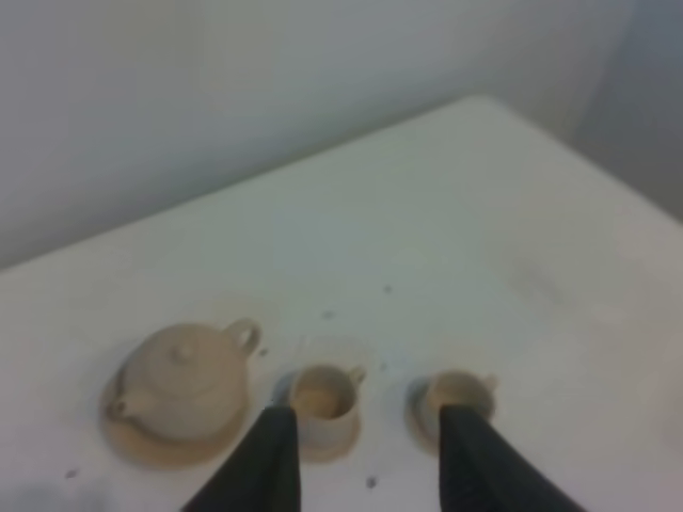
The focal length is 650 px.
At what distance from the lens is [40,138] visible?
57.1cm

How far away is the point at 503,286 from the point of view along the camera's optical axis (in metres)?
0.692

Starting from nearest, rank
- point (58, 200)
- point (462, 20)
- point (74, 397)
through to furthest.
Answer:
point (74, 397) < point (58, 200) < point (462, 20)

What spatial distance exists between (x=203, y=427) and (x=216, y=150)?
348 millimetres

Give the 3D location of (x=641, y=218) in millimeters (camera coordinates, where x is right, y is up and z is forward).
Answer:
(380, 44, 829)

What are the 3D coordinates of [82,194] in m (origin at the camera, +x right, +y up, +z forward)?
(-0.254, 0.057, 0.643)

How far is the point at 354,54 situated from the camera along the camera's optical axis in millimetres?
758

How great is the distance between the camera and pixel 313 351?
1.869ft

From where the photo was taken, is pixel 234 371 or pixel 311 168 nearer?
pixel 234 371

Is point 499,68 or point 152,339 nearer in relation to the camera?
point 152,339

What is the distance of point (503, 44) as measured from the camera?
0.928m

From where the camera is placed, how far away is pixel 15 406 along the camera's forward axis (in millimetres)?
465

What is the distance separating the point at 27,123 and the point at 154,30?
0.441 ft

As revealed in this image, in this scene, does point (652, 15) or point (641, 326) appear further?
point (652, 15)

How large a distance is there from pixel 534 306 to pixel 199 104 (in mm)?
403

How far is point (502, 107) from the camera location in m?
0.947

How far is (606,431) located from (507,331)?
12.5 cm

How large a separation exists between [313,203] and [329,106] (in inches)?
5.82

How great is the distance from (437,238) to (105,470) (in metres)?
0.413

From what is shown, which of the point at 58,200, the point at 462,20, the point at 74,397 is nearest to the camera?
the point at 74,397

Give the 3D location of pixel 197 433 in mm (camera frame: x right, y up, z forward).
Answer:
(-103, -129, 467)

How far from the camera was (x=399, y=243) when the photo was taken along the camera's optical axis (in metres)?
0.697

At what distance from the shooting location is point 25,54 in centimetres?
52.3
